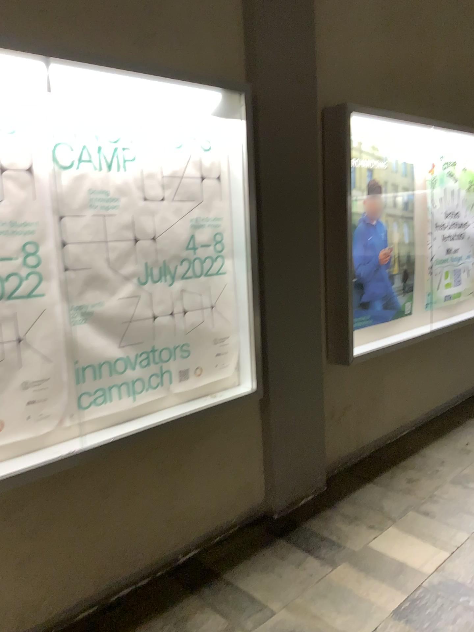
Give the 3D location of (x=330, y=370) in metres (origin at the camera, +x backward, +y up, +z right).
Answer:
(-3.24, -0.38, 0.58)

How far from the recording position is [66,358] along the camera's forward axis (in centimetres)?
203

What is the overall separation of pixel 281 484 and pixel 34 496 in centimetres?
138

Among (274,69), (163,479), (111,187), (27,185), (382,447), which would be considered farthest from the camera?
(382,447)

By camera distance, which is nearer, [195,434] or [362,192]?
[195,434]

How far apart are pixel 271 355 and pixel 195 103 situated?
1283 millimetres

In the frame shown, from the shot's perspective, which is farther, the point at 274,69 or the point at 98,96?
the point at 274,69

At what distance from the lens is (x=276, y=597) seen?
2.25 meters

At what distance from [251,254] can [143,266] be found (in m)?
0.62

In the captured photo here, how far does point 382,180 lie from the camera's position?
3.40m

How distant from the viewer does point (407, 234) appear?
11.9ft

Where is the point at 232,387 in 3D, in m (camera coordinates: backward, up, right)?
(-2.65, -0.40, -0.02)

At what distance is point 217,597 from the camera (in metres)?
2.26

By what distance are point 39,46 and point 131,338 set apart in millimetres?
1133

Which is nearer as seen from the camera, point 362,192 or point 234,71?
point 234,71

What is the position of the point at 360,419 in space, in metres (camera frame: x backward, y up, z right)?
(-3.52, -0.74, 0.83)

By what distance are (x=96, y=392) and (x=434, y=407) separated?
302 cm

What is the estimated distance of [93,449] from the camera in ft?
6.91

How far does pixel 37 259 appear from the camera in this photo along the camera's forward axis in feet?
6.30

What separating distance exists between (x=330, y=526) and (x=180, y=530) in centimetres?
80

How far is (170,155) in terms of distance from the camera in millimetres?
2283

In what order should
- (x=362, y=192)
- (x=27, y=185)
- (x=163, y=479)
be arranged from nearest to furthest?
1. (x=27, y=185)
2. (x=163, y=479)
3. (x=362, y=192)

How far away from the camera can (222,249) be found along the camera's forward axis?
2531 mm
